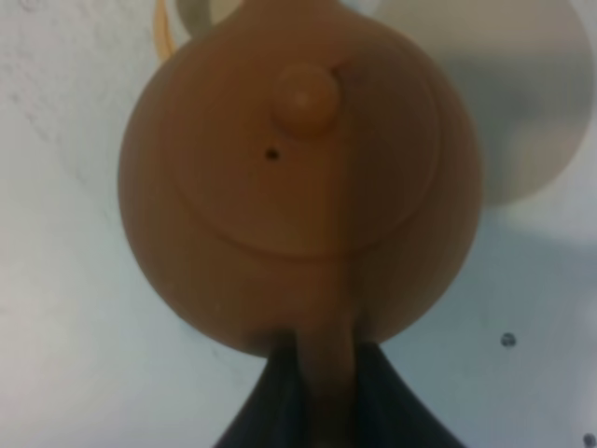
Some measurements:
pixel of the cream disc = (532, 112)
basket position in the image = No basket visible.
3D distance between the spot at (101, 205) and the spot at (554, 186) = 19.9cm.
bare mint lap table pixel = Not in the image.
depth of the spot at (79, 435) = 22.7cm.
